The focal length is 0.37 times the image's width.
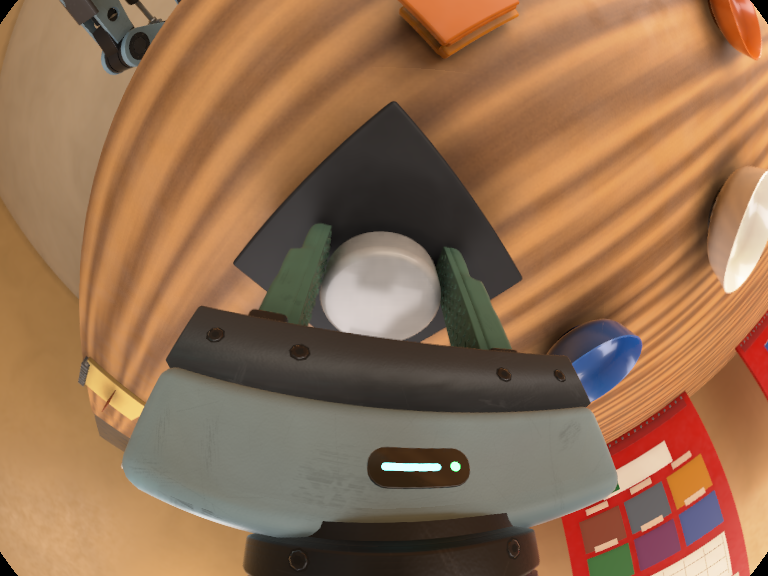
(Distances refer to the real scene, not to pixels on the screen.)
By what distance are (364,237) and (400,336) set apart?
0.184 ft

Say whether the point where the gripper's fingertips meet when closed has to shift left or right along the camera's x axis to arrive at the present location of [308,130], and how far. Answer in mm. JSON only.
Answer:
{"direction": "left", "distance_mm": 51}

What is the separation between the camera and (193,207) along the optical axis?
18.9cm

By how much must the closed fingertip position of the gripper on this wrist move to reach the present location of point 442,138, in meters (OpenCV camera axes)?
(0.039, -0.080, 0.016)

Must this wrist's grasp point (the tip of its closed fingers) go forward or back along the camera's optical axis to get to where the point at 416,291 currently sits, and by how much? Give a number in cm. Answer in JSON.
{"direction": "back", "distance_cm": 2.1}

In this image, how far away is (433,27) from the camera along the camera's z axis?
10.2cm

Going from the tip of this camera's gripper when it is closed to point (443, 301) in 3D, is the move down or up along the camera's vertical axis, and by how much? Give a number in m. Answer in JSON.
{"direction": "down", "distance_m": 0.027}

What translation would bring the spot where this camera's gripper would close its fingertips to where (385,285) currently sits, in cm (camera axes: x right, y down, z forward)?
(0.0, 1.9, -2.3)

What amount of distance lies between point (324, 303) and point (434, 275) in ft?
0.18

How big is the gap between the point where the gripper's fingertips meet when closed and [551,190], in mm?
148

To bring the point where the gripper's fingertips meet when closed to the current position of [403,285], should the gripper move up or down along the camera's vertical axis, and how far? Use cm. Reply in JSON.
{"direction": "down", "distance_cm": 1.9}

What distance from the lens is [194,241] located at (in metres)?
0.21

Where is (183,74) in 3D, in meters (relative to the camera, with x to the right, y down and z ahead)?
(-0.145, -0.155, 0.124)

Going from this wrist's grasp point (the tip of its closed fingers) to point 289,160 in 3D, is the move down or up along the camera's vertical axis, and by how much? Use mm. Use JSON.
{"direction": "up", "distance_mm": 69}

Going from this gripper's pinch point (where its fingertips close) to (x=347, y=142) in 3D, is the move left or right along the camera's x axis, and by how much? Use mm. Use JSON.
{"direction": "left", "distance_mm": 17}

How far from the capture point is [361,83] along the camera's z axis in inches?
5.70

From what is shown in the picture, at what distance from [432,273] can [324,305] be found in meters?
0.05

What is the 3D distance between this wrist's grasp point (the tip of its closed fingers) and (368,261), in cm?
3.3

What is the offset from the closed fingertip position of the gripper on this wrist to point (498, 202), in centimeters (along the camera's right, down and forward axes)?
(8.6, -4.5, 4.3)

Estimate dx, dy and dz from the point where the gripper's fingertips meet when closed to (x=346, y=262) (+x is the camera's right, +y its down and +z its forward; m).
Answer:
(-0.017, 0.009, -0.030)
